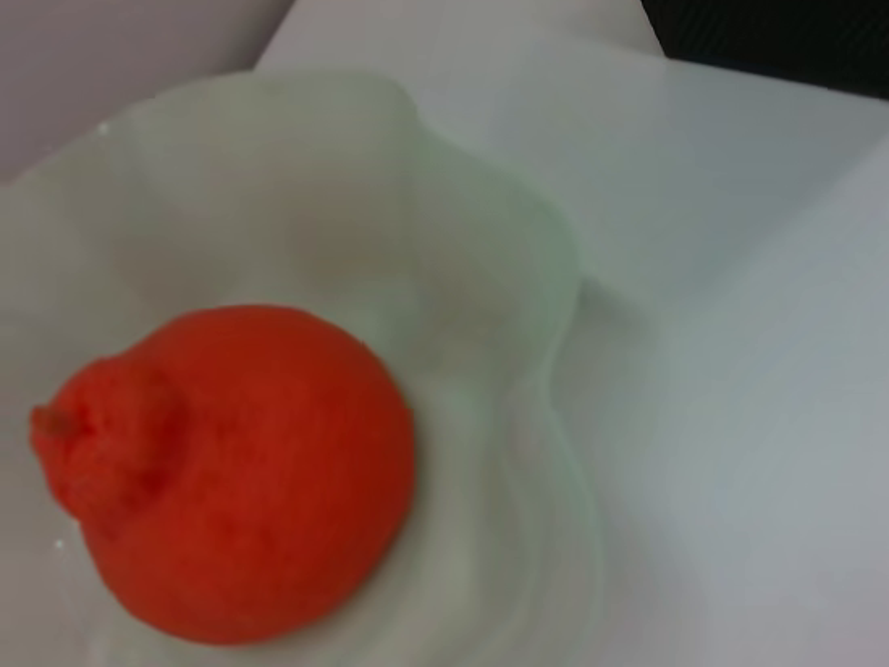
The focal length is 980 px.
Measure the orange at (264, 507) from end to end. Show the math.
Real size ≈ 7.9 cm
Edge pixels: (160, 330), (326, 612)
Apparent size = √((326 − 160)² + (612 − 330)²) = 327 px
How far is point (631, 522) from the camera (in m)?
0.237
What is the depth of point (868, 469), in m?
0.220
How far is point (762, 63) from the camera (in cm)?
26.3
